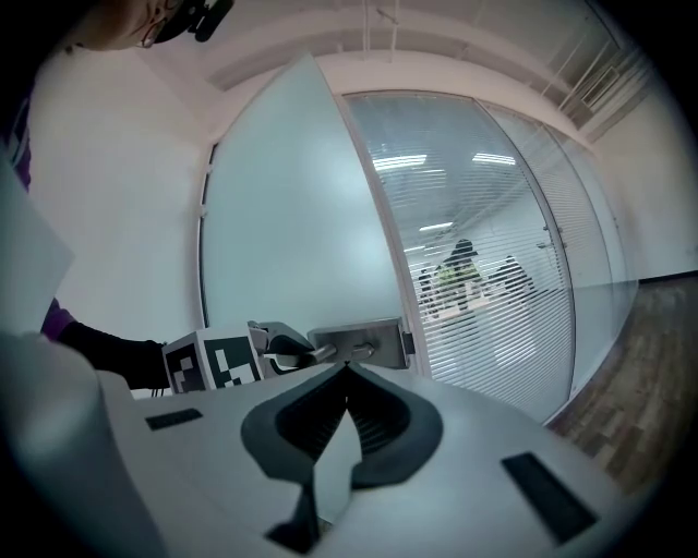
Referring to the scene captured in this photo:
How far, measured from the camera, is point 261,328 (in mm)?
189

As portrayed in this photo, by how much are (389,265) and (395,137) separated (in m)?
0.619

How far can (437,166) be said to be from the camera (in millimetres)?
585

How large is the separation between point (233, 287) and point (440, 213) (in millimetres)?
869

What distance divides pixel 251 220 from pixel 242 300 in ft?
1.081

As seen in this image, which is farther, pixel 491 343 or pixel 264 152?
pixel 264 152

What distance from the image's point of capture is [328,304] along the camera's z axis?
565 mm

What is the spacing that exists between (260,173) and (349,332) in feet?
2.640

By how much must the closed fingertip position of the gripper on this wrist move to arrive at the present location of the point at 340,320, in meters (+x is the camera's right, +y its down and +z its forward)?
(-0.021, 0.084, 0.448)

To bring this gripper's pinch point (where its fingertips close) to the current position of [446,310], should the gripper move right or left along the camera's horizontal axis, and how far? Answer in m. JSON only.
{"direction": "right", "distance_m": 0.357}

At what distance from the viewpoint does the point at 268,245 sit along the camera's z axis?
1.940ft

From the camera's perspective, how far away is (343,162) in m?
0.608

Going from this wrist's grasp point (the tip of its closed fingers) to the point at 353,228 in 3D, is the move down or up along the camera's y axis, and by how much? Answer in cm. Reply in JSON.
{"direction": "up", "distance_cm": 24.7}

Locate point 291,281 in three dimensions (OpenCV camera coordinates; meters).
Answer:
(-0.207, 0.002, 0.576)

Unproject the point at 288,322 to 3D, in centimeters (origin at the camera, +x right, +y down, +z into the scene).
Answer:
(-21.8, 14.7, 56.3)

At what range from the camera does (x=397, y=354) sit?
8.01 inches

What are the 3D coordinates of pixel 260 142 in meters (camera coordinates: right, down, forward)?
(-0.467, -0.732, 0.647)

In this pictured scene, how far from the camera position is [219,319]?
57.8cm

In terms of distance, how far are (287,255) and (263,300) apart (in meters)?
0.191

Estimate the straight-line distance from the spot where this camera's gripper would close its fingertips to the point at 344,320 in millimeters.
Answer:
456

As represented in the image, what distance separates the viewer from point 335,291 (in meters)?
0.569

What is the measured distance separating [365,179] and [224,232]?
2.126 ft

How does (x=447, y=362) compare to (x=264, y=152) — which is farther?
(x=264, y=152)

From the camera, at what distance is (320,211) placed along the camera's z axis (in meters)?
0.596
